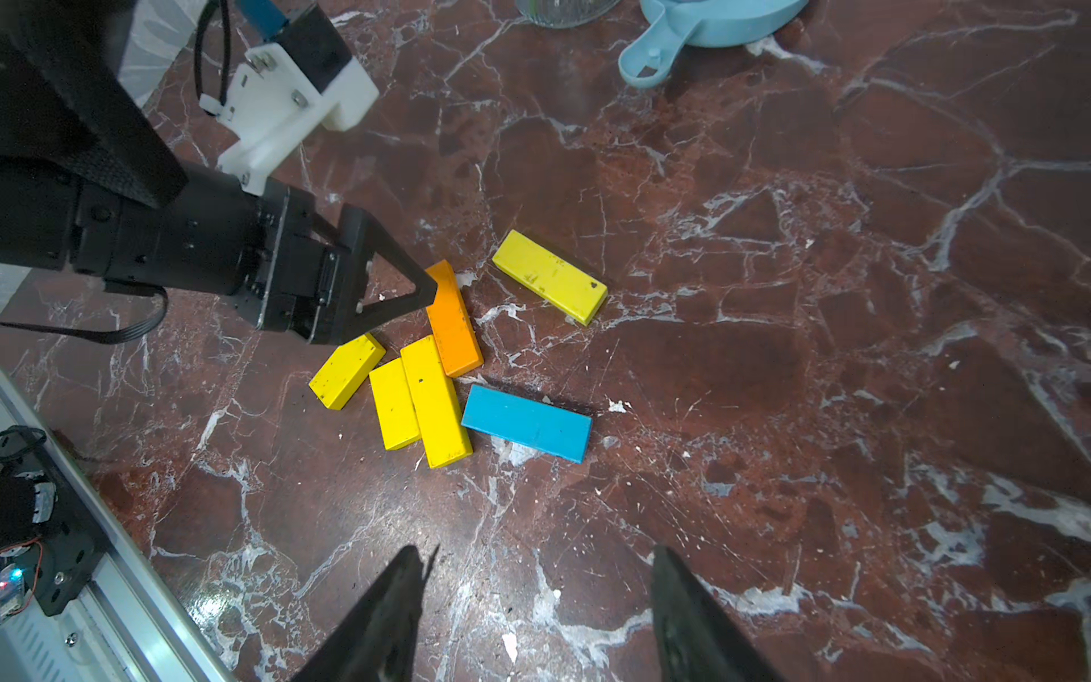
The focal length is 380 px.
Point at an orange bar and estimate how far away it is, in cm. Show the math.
Position in the image: (453, 319)
Opposite edges: (431, 267), (466, 372)
Span in pixels = sqrt((466 - 431)**2 + (372 - 267)**2) = 111 px
True span ~ 9.0 cm
Distance from the camera = focal length * true span / span in pixels = 380 * 9.0 / 111 = 30.8 cm
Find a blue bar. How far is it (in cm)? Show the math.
Position in the image: (526, 422)
Opposite edges: (467, 403), (588, 441)
Span in pixels = sqrt((588 - 467)**2 + (441 - 403)**2) = 127 px
True span ~ 9.0 cm
Distance from the camera = focal length * true span / span in pixels = 380 * 9.0 / 127 = 26.9 cm
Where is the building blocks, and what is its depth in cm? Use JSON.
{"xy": [435, 401], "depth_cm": 28.7}
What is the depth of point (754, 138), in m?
0.29
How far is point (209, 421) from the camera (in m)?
0.35
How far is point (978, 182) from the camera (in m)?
0.24
